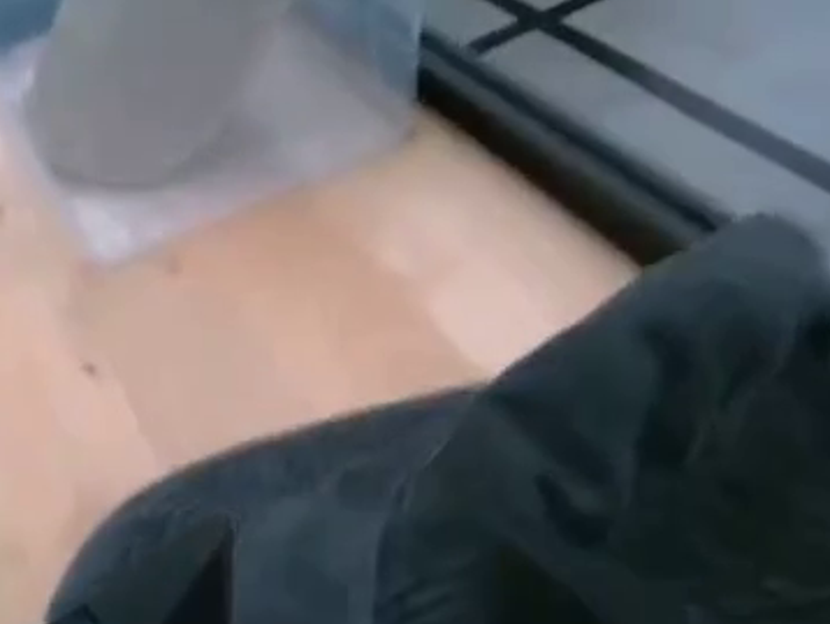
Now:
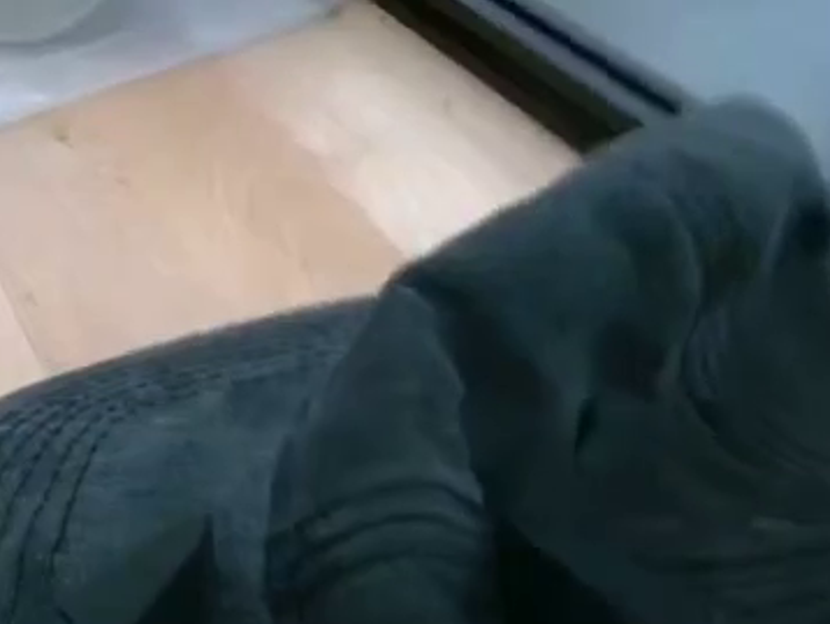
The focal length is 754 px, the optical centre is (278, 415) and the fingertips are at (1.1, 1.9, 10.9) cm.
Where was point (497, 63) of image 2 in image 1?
[560, 189]
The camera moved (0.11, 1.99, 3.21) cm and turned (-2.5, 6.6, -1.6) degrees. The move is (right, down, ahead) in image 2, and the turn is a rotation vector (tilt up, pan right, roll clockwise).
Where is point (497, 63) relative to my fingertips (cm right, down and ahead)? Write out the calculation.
Same point in image 1: (560, 189)
Lens distortion: small
Without the rotation = (560, 189) rotated by (2.5, -6.6, 1.6) degrees = (474, 168)
Parallax in y = 168 - 63 = 105 px
Pixels from centre = 168 - 415 = -247 px
Depth = (focal length × move down - pixels from centre × move ahead) / parallax = (754 × 1.99 - (-247) × 3.21) / 105 = (1500.46 - (-792.87)) / 105 = 2293.33 / 105 = 21.8 cm
Right of the camera = (x - centre x) × depth / focal length = (497 - 278) × 21.8 / 754 = 6.3 cm
Down from the camera = (y - centre y) × depth / focal length = (63 - 415) × 21.8 / 754 = -10.2 cm
Offset = (right, down, depth) - fingertips = (6.3, -10.2, 21.8) - (1.1, 1.9, 10.9) = (5.2, -12.1, 10.9) cm
If I closed now, would that point be between the fingertips? no
